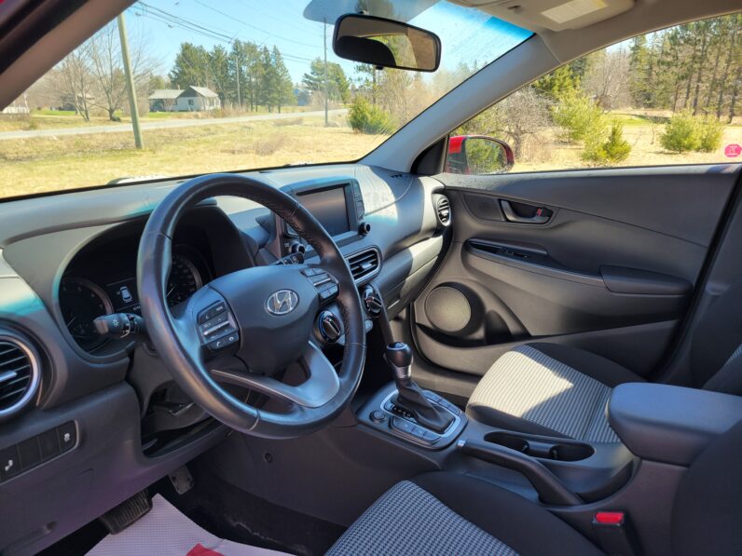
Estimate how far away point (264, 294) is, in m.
0.717
